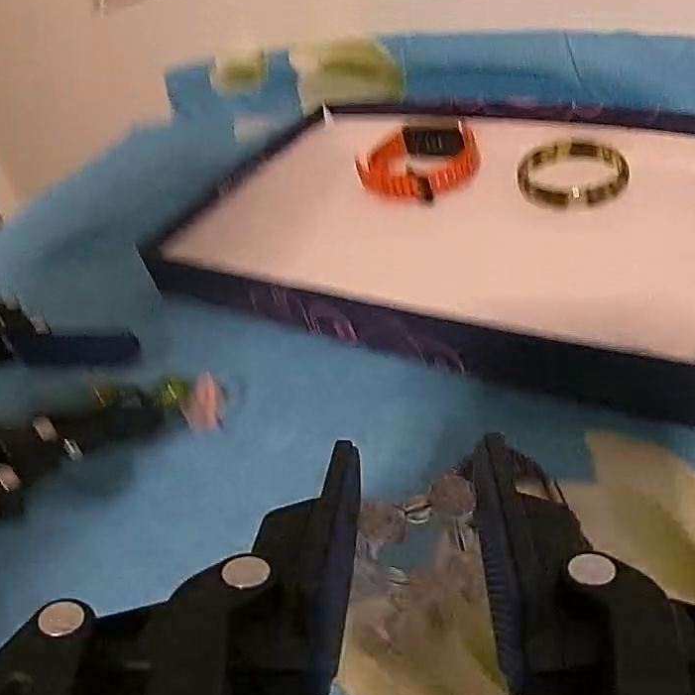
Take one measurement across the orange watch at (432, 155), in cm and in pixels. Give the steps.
True size ≈ 6.9 cm
Edges: (369, 190), (473, 134)
Size in the image = √((473 - 369)² + (190 - 134)²) = 118 px
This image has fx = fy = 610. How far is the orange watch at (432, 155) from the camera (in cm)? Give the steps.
Distance from the camera = focal length · true size / size in the image = 610 · 6.9 / 118 = 35.7 cm
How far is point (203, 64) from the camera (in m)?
0.592
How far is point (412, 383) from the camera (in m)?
0.236
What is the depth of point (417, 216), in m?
0.326
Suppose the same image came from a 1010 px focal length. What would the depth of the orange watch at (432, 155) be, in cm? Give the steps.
Distance from the camera = focal length · true size / size in the image = 1010 · 6.9 / 118 = 59.1 cm
